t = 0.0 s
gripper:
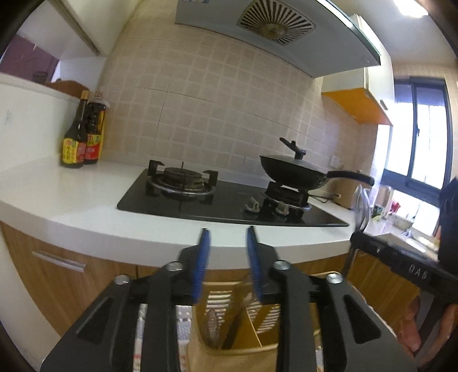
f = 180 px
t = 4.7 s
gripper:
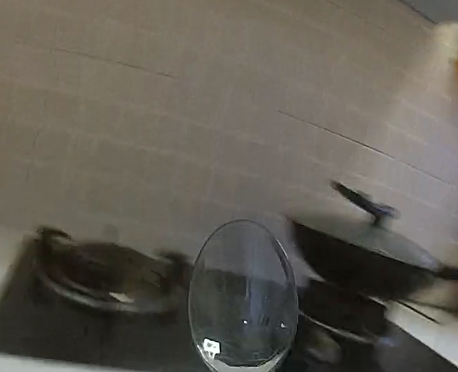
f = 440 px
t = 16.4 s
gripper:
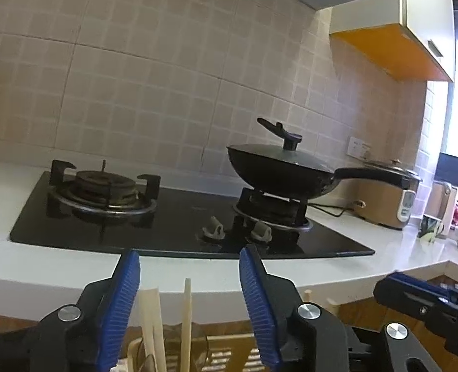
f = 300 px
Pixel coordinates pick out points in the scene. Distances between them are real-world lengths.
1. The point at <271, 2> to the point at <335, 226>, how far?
79.3 cm.
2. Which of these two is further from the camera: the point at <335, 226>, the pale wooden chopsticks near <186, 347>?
The point at <335, 226>.
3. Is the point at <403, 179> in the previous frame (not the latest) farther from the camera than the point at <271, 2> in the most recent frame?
Yep.
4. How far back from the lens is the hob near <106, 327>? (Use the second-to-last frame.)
47.1 cm.
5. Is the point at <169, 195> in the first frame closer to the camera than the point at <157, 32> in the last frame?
Yep.
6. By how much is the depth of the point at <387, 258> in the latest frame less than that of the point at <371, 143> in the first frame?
36.4 cm.
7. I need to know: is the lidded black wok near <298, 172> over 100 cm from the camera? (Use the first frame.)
Nope.
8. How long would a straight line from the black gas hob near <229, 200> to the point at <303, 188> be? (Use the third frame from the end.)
30.4 cm.
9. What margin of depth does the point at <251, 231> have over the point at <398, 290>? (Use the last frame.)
38.5 cm.
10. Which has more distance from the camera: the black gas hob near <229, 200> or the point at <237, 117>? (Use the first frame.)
The point at <237, 117>.
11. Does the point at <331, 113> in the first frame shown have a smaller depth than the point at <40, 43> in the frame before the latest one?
Nope.
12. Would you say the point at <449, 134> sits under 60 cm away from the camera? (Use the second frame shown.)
Nope.
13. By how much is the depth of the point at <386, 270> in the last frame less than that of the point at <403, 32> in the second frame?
45.9 cm.
